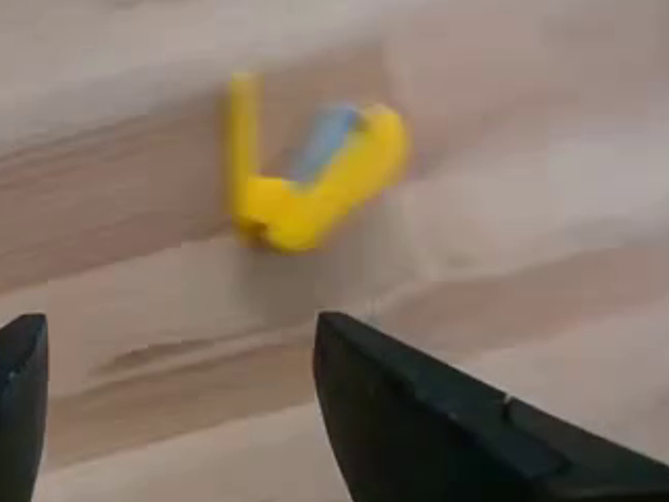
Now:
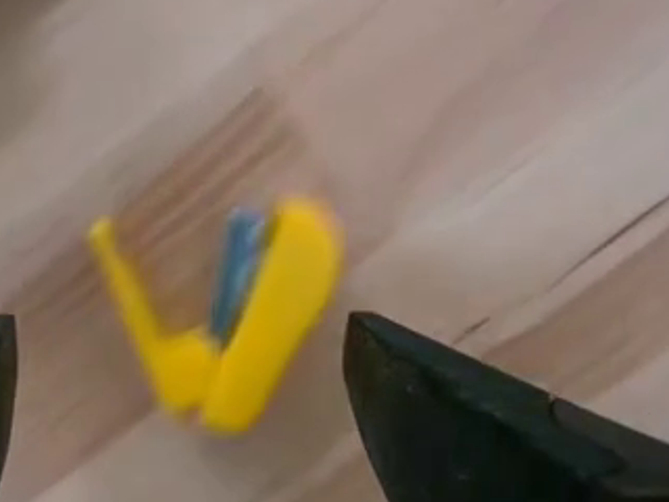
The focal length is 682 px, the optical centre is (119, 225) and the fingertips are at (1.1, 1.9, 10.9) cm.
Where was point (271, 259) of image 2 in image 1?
[355, 141]
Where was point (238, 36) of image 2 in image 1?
out of view
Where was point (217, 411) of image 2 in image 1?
[280, 234]
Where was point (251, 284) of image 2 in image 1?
[336, 152]
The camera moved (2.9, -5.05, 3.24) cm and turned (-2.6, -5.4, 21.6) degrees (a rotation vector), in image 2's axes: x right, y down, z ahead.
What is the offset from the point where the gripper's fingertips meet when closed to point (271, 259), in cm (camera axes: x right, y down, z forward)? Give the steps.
Match in image 1: (355, 141)
Lens distortion: small
Without the rotation = (355, 141) rotated by (2.6, 5.4, -21.6) degrees = (374, 9)
Shift in y = 9 - 259 = -250 px
Pixels from centre = 9 - 225 = -216 px
Depth = (focal length * move down - pixels from centre * move ahead) / shift = (682 * (-5.05) - (-216) * 3.24) / (-250) = (-3444.1 - (-699.84)) / (-250) = -2744.26 / (-250) = 11.0 cm
Right of the camera = (x - centre x) * depth / focal length = (271 - 119) * 11.0 / 682 = 2.5 cm
Down from the camera = (y - centre y) * depth / focal length = (259 - 225) * 11.0 / 682 = 0.5 cm
From the fingertips = (right, down, depth) - fingertips = (2.5, 0.5, 11.0) - (1.1, 1.9, 10.9) = (1.4, -1.4, 0.1) cm
Is that point where the fingertips would close? maybe
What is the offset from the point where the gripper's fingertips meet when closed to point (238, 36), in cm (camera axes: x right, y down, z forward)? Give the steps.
Match in image 1: out of view, so can't triangulate
Depth ~ 12.1 cm
Right of the camera = (x - centre x) * depth / focal length = (238 - 119) * 12.1 / 682 = 2.1 cm
Down from the camera = (y - centre y) * depth / focal length = (36 - 225) * 12.1 / 682 = -3.4 cm
From the fingertips = (right, down, depth) - fingertips = (2.1, -3.4, 12.1) - (1.1, 1.9, 10.9) = (1.0, -5.3, 1.2) cm
Is that point where the fingertips would close? no
